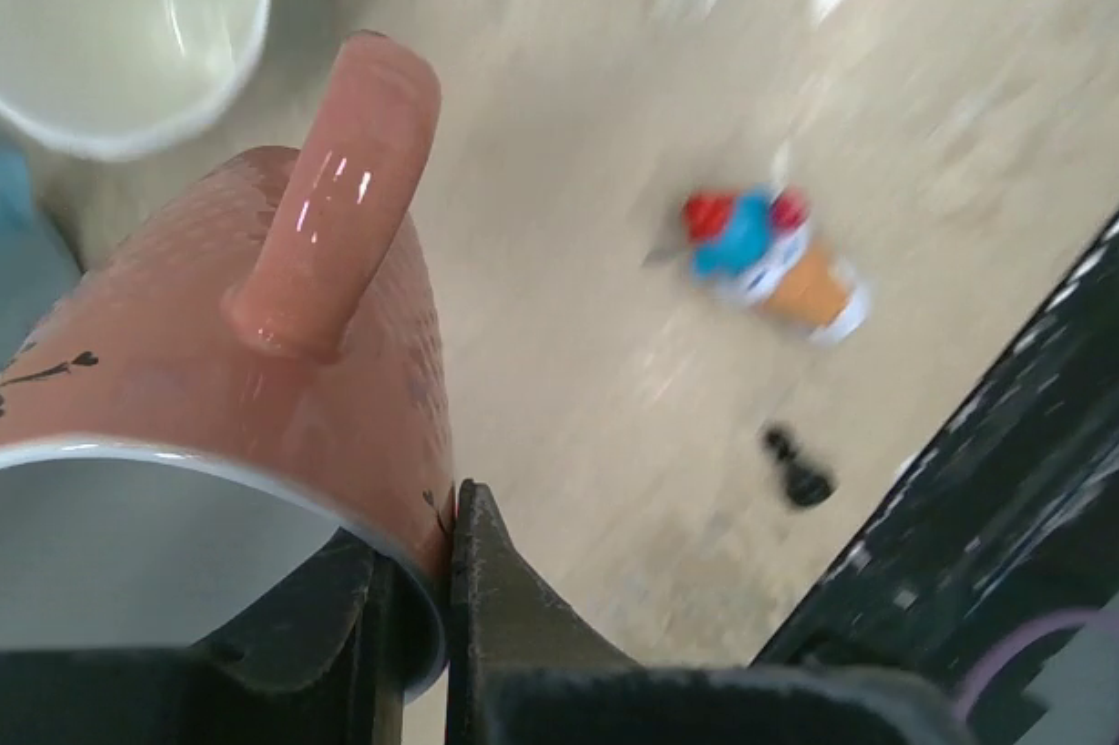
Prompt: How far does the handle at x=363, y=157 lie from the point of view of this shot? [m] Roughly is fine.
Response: 0.10 metres

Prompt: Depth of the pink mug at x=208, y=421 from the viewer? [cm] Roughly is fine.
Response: 9 centimetres

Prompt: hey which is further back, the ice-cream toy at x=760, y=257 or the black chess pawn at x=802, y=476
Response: the black chess pawn

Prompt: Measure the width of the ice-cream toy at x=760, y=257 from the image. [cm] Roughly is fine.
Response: 4 centimetres

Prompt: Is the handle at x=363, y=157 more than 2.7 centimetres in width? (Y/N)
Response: N

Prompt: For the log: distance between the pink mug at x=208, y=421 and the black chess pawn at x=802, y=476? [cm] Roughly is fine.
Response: 28 centimetres

